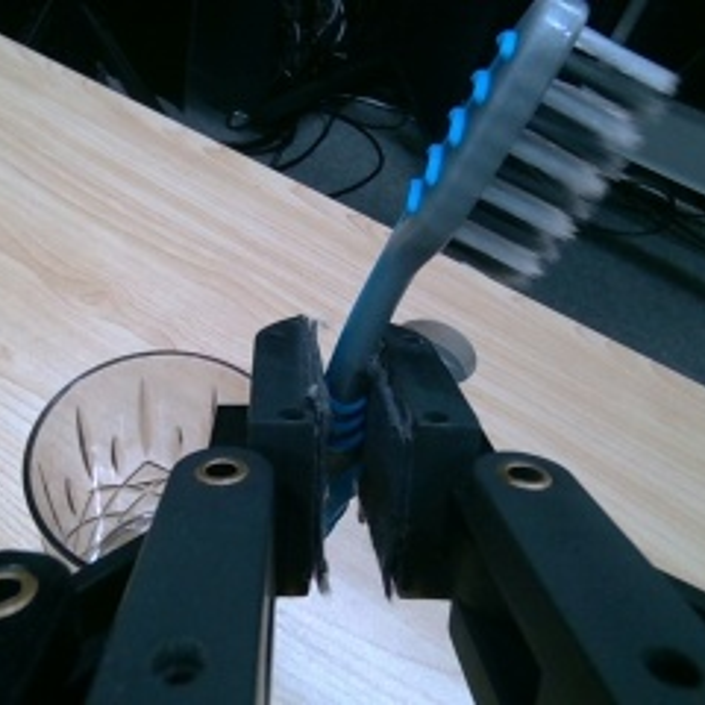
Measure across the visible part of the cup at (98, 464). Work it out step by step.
Real size ≈ 6.6 cm
Endpoints: (45, 532), (187, 352)
Apparent size = sqrt((187 - 45)^2 + (532 - 352)^2) = 229 px
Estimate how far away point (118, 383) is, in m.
0.197
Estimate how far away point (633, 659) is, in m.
0.048
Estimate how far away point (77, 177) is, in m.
0.428
